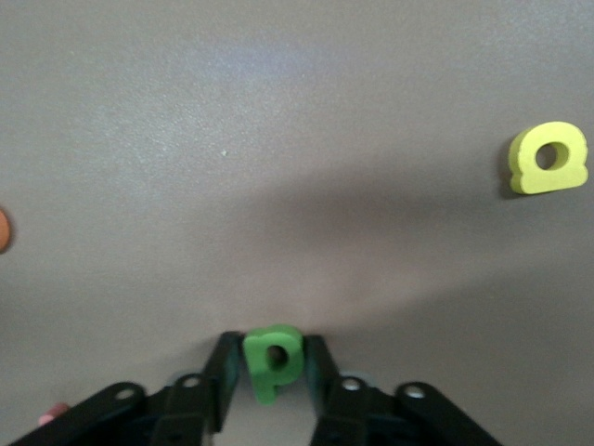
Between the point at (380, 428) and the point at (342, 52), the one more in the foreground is the point at (380, 428).
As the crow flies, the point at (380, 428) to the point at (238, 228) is 88 mm.
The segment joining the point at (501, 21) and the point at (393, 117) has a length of 51 mm.
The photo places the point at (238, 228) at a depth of 149 mm.
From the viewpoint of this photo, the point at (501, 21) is 131 mm away.
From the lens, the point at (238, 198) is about 147 mm away.
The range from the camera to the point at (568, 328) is 147 mm.
